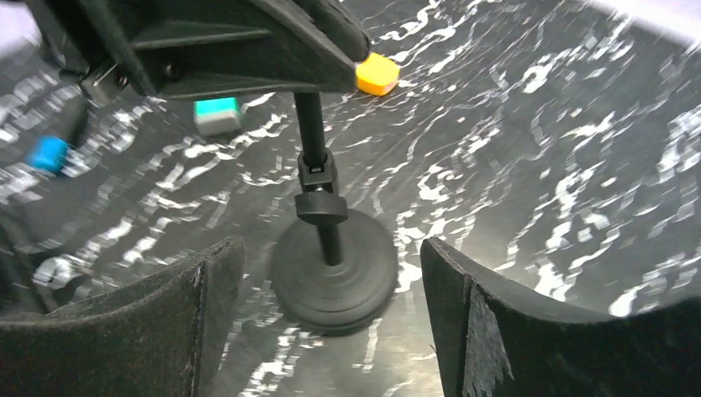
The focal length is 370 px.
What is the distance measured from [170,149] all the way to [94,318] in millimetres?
374

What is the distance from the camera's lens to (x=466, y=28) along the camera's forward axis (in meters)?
0.477

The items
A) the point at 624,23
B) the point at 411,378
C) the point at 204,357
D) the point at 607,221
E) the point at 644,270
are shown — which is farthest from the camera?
the point at 624,23

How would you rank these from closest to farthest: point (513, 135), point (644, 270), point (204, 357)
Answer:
point (204, 357) → point (644, 270) → point (513, 135)

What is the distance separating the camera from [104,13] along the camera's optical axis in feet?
0.381

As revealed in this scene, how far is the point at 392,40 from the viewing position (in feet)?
1.548

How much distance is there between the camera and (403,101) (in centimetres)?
41.7

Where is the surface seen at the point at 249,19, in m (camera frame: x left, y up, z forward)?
(0.035, 0.062, 0.125)

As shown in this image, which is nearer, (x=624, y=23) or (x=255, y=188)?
(x=255, y=188)

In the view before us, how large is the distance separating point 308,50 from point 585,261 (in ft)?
1.002

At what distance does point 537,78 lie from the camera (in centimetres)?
42.6

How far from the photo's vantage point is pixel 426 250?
0.138 metres

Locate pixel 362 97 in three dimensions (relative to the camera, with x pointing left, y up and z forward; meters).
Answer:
(-0.014, 0.117, 0.423)

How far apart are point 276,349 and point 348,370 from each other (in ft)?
0.197

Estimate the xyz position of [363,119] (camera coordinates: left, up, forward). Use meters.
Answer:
(-0.014, 0.087, 0.407)

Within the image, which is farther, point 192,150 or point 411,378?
point 192,150

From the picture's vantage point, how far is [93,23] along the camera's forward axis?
0.122 metres

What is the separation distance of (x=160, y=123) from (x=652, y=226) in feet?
1.692

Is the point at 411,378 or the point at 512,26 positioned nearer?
the point at 411,378

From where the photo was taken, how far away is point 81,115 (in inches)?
16.75

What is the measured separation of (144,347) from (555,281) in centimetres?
31.9

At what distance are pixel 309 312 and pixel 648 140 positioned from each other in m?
0.382

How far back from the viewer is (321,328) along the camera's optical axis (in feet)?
0.961
